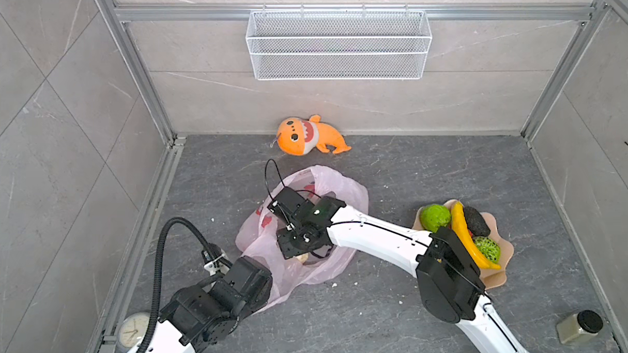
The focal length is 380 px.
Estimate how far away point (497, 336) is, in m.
0.61
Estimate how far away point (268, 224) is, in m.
0.85
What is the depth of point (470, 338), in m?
0.64
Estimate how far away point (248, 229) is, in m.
0.91
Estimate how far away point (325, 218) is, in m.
0.67
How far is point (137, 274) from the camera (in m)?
0.94
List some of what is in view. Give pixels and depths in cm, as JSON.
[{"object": "green fruit in bag", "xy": [487, 246], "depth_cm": 88.5}, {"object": "banana in bag", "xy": [458, 209], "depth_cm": 94.5}, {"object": "dark avocado", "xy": [478, 227], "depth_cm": 93.2}, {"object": "green round guava fruit", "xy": [432, 216], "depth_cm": 92.4}, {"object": "pink shell-shaped plate", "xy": [492, 278], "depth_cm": 88.7}, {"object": "orange fish plush toy", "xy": [297, 136], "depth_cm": 111.3}]
